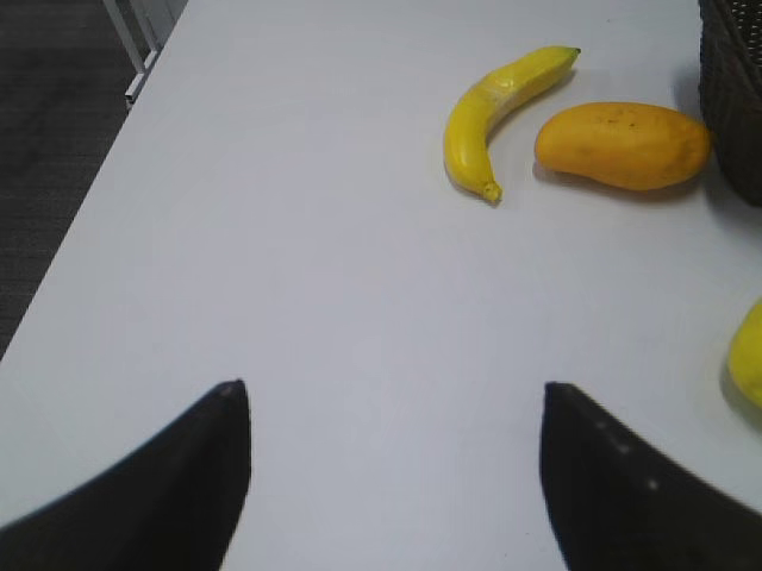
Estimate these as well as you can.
Which way in the image should the lemon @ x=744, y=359 be dragged so it ends up nearer the long curved yellow banana, left or right? Left.
Relative to the lemon, does the gripper go toward or away from it when sliding slightly left in the camera's view? Away from.
Moving sideways at a steady speed, the long curved yellow banana would exit the picture quickest by heading which way, right or left? Right.
If the gripper needs to retreat from the smooth orange-yellow mango, does it go right or left from the camera's viewpoint? Left.
Reading the picture as a north-up map, is the smooth orange-yellow mango further south than the lemon? No.
A laser rangefinder at the camera fires one pulse that strikes both the lemon and the long curved yellow banana. Does the reflection off the lemon come back later? No.
